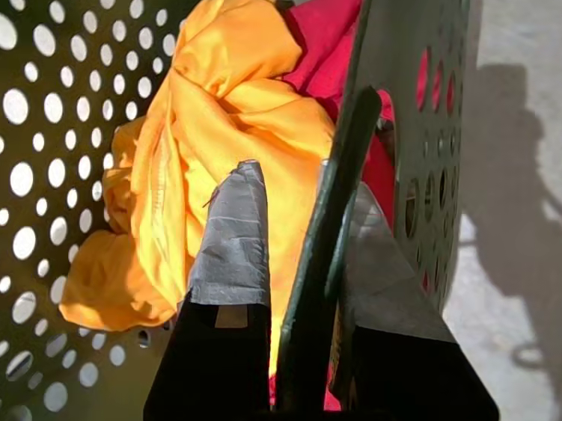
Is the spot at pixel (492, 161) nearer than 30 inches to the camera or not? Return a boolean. True
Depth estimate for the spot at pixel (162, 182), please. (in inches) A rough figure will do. 10 inches
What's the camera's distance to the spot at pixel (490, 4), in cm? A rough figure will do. 57 centimeters
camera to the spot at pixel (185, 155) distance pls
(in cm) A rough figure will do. 24 centimeters
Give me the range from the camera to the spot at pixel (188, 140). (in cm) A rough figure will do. 24 centimeters
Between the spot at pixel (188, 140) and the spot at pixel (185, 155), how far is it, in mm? 8 millimeters
